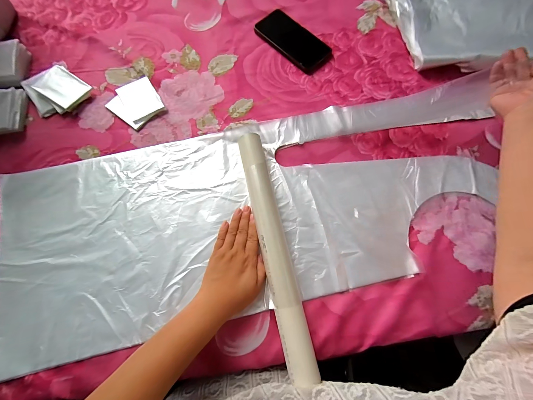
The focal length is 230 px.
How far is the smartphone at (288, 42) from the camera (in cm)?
47.5
